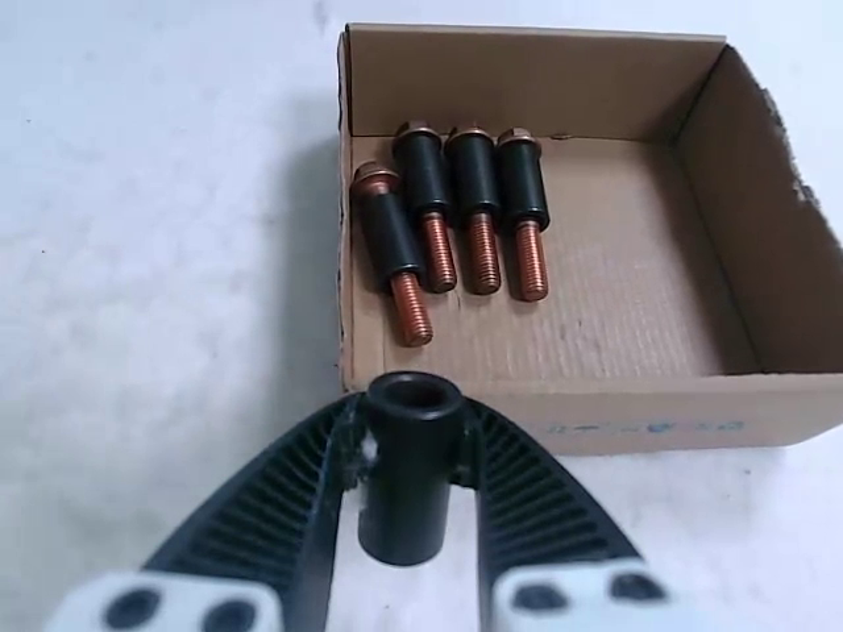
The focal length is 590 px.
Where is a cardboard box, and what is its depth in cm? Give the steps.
Location: (686, 329)
Opposite edges: (591, 32), (591, 453)
Size in pixels = 453 - 32 = 421 px
True size ~ 15.4 cm
Distance from the camera = focal length * true size / size in pixels = 590 * 15.4 / 421 = 21.6 cm
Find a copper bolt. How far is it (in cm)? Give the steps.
Location: (528, 236)
Opposite edges: (526, 220), (536, 301)
Size in pixels = sqrt((536 - 526)**2 + (301 - 220)**2) = 82 px
True size ~ 3.2 cm
Distance from the camera = focal length * true size / size in pixels = 590 * 3.2 / 82 = 23.0 cm
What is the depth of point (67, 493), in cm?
17.5
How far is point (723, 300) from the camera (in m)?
0.23
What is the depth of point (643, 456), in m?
0.19
